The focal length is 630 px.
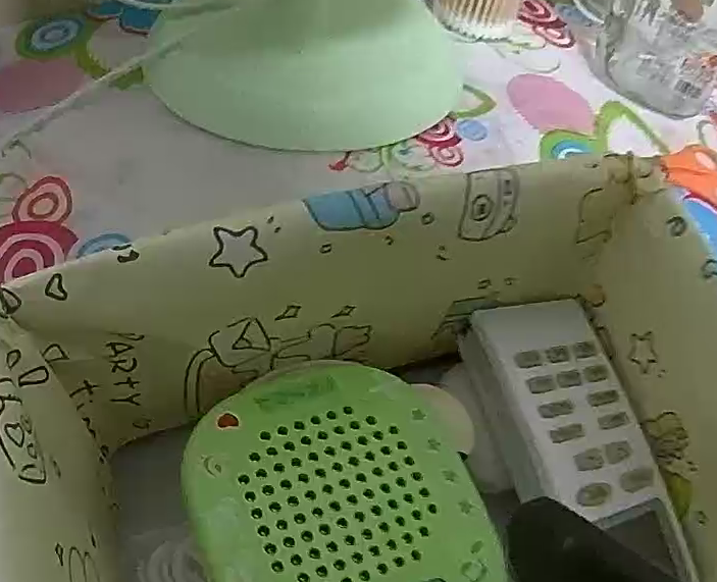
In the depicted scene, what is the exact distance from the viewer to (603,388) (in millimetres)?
191

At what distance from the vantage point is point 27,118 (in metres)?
0.298

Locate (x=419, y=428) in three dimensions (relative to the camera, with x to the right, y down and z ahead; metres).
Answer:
(0.017, 0.037, 0.168)

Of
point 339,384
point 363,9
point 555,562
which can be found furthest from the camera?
point 363,9

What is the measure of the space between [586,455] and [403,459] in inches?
2.30

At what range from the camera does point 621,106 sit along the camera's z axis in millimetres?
368

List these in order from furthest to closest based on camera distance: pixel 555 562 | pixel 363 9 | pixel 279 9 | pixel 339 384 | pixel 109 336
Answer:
1. pixel 363 9
2. pixel 279 9
3. pixel 339 384
4. pixel 109 336
5. pixel 555 562

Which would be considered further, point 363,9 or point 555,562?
point 363,9

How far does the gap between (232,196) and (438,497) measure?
172mm

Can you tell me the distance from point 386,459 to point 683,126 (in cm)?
34.4

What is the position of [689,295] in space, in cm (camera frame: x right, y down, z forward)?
(10.0, -0.5, 17.0)

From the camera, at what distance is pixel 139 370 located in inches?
6.37

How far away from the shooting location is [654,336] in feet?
0.608

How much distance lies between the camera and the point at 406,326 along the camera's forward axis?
191mm

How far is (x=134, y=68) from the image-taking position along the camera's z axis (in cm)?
31.5

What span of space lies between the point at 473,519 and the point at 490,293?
2.78 inches

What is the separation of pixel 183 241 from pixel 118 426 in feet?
0.246

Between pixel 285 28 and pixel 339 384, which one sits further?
pixel 285 28

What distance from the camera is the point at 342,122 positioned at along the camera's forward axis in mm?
301

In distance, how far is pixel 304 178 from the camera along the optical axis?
11.30 inches

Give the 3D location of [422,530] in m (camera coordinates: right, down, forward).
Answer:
(0.018, 0.059, 0.151)

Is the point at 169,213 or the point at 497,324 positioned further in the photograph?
the point at 169,213

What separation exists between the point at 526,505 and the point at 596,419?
97 mm
